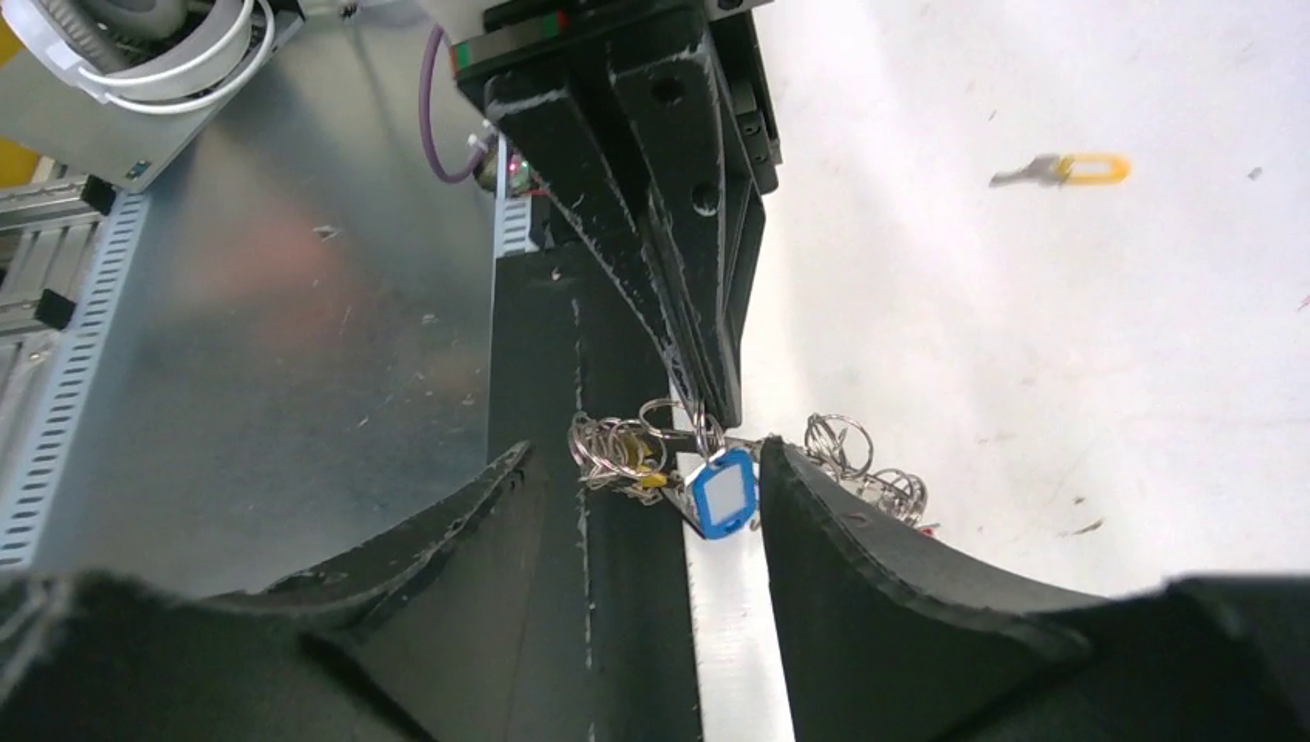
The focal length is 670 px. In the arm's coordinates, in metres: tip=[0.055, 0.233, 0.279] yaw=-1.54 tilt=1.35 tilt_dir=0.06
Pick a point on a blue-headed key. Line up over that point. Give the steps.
Blue-headed key: at (723, 490)
Spot straight below the gripper: (718, 611)
Gap right in the image ≈ 0.013 m
Gap up in the image ≈ 0.012 m
Image right, in the arm's axes = (cos(yaw), sin(yaw)) = (cos(-1.54), sin(-1.54)) = (0.031, -1.000)
Image up, in the arm's axes = (-sin(yaw), cos(yaw)) = (1.000, 0.031)
Move = gap right × image right + gap up × image up = 0.013 × (0.031, -1.000) + 0.012 × (1.000, 0.031) = (0.012, -0.013) m
Goal = tip + move = (0.055, 0.233) + (0.012, -0.013) = (0.067, 0.220) m
Distance to move = √(0.012² + (-0.013)²) = 0.018 m
Lined up before moving (within 0.02 m)? 0.018 < 0.02, so yes
